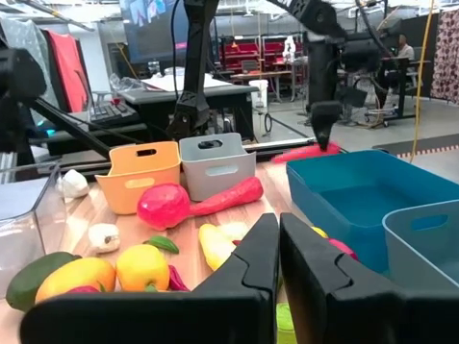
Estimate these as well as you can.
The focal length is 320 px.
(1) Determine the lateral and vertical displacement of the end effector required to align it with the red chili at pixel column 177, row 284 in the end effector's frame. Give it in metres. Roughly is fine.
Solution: Move 0.09 metres left and 0.18 metres down.
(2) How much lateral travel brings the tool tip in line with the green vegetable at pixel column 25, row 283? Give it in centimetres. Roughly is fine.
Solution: Looks like 24 centimetres left.
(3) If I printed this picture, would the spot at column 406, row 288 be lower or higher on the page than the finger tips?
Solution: In the picture, the spot at column 406, row 288 appears lower than the finger tips.
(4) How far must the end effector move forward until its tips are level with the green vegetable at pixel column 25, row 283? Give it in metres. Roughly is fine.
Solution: Roughly 0.16 metres.
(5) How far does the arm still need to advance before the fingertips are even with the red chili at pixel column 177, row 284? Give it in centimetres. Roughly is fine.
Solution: That'd be 19 centimetres.
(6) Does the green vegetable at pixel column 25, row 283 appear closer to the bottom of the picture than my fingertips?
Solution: Yes.
